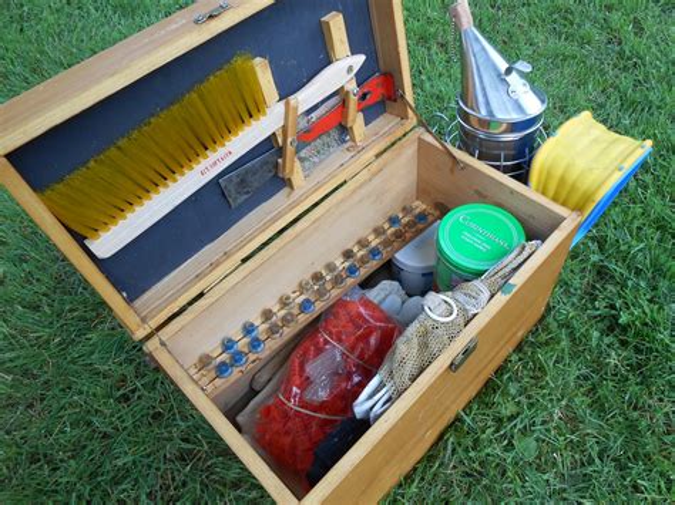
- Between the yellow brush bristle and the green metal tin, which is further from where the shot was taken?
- The green metal tin.
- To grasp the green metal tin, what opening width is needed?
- 0.113 m.
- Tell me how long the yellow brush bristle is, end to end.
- 0.246 m.
